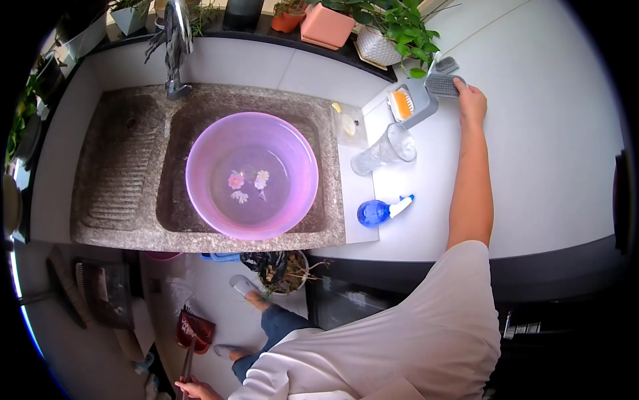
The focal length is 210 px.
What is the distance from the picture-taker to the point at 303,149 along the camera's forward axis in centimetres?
63.2

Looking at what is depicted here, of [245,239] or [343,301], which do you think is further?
[343,301]

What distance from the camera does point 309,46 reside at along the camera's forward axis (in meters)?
0.46

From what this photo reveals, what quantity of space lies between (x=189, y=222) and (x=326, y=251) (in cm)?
71.5

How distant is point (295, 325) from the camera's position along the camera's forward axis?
575mm

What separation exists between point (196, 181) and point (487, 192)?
0.70 meters

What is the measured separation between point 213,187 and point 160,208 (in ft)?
0.67

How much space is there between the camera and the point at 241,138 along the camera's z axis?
0.67 m

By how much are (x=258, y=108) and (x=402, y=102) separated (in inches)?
20.13

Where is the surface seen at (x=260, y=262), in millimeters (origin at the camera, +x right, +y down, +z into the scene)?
(-223, 240, 774)

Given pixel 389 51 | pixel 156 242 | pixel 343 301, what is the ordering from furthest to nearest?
pixel 343 301
pixel 389 51
pixel 156 242

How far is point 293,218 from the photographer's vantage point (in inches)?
23.44

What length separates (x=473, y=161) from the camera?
0.30m

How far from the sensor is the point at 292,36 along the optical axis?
44.2 cm

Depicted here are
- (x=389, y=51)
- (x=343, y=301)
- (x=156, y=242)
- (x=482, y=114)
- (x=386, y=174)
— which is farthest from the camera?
(x=343, y=301)

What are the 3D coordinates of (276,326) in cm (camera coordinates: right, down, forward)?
(-13.9, 44.1, 61.8)

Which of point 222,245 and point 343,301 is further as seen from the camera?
point 343,301

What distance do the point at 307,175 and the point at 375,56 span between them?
0.45 meters

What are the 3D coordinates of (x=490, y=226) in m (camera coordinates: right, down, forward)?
(0.328, 0.046, 0.278)

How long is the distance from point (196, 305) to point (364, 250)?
106.3 centimetres

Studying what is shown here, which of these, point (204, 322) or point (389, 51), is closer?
point (389, 51)

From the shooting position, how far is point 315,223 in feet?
2.62

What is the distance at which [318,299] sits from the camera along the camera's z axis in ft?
4.22
